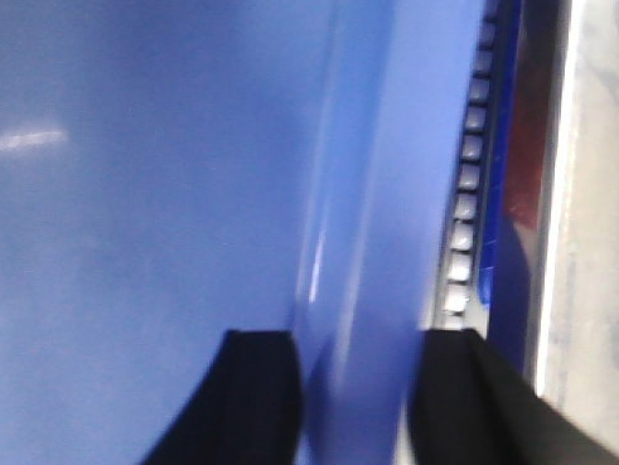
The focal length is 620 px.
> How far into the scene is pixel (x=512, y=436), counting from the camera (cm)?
7.8 cm
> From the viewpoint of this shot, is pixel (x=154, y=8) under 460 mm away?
Yes
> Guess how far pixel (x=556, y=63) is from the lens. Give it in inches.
7.8 in
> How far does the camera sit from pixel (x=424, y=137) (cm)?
10.3 cm
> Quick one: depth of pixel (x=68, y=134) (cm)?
21.4 cm
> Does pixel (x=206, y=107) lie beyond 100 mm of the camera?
Yes
